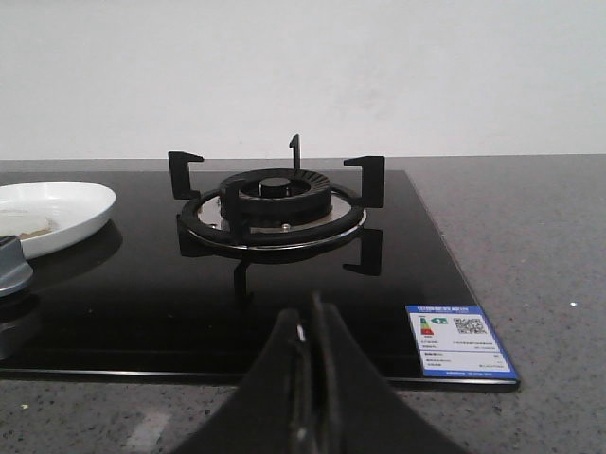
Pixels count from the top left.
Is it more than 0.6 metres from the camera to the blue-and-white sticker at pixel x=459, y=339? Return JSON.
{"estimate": false}

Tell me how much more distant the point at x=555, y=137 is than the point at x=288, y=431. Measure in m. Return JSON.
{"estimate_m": 0.623}

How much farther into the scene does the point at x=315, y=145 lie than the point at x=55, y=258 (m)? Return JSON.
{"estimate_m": 0.337}

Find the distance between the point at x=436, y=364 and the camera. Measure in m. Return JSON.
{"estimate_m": 0.239}

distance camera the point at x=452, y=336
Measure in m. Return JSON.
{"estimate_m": 0.261}

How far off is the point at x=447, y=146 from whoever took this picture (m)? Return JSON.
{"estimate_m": 0.706}

